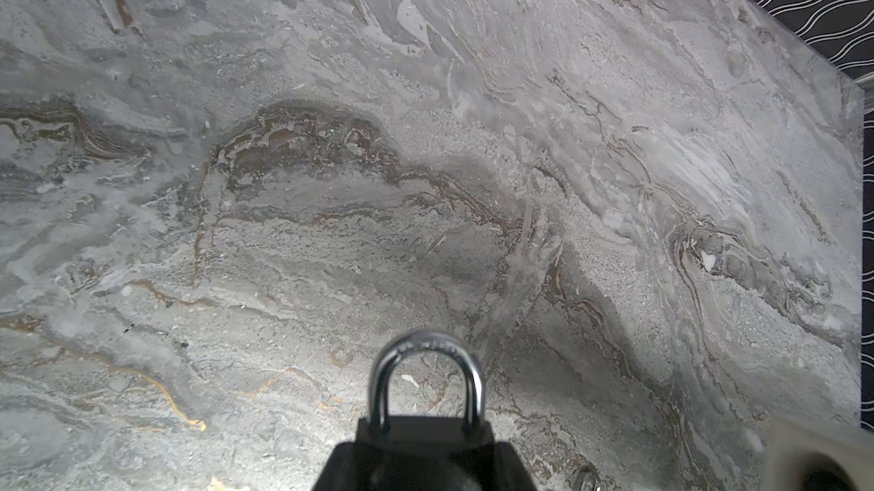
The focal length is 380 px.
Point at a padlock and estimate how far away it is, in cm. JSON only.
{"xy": [422, 458], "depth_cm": 8.1}
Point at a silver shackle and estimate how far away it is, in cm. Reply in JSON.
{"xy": [422, 341], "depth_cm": 8.6}
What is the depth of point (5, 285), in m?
0.19
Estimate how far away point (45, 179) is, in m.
0.20
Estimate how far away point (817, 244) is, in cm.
46.4
